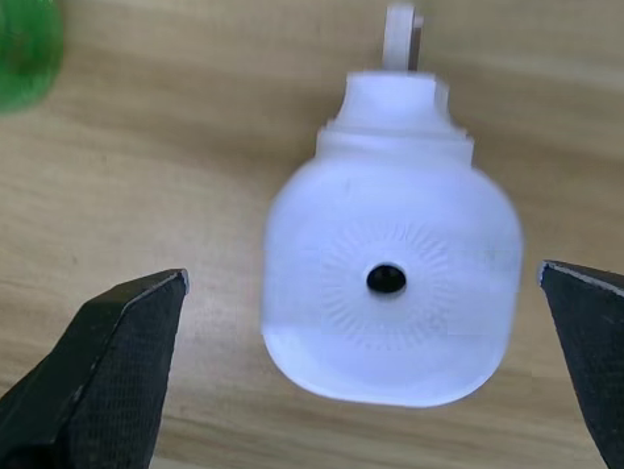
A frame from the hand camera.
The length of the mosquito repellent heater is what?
93mm
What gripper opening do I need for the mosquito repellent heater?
47mm
